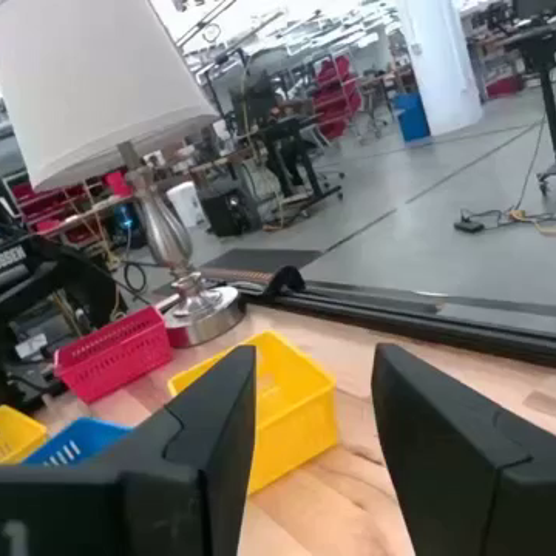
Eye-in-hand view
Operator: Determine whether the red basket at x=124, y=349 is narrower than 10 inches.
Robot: yes
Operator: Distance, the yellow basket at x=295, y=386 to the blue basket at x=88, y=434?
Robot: Close to 7.4 inches.
